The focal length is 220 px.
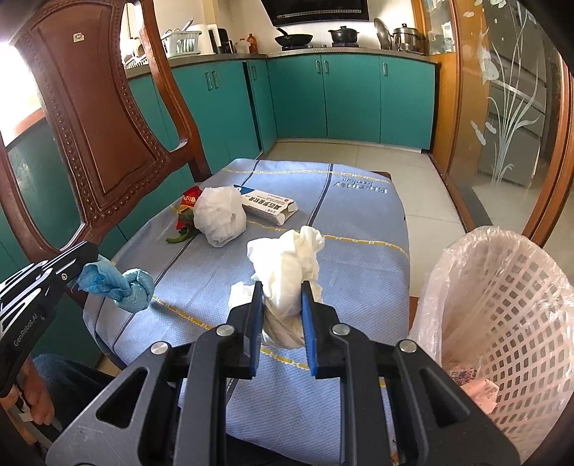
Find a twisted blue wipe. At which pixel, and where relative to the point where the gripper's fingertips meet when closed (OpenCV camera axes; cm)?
[121, 284], offset (-14.0, 0.8, 1.7)

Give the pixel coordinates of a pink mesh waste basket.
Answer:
(509, 308)

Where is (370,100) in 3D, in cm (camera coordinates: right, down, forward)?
(63.5, -97.7, 133.6)

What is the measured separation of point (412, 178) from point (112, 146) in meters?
1.450

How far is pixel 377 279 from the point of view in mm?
216

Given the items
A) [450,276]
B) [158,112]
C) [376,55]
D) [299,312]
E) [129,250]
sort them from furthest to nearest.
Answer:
[376,55] > [158,112] > [129,250] > [450,276] > [299,312]

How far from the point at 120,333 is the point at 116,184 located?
0.738ft

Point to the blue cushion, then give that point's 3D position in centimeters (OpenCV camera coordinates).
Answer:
(358, 229), at (9.7, -0.3, 27.7)

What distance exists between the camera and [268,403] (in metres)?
0.139

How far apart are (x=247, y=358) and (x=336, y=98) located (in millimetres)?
1753

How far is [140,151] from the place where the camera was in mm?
312

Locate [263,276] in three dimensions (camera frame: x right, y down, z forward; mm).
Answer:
(-11, 24, 117)

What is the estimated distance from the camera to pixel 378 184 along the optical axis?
0.349m

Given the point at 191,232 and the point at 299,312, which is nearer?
the point at 299,312

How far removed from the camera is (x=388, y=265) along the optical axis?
22.6 cm

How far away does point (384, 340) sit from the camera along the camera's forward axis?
16.5cm

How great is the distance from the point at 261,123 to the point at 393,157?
995 millimetres

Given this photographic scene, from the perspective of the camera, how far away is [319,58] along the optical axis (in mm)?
1227

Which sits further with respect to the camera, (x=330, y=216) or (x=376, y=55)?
(x=376, y=55)

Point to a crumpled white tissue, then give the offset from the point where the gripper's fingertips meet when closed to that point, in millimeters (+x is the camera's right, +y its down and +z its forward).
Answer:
(290, 265), offset (2, -19, -15)

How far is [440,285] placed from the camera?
0.139 meters
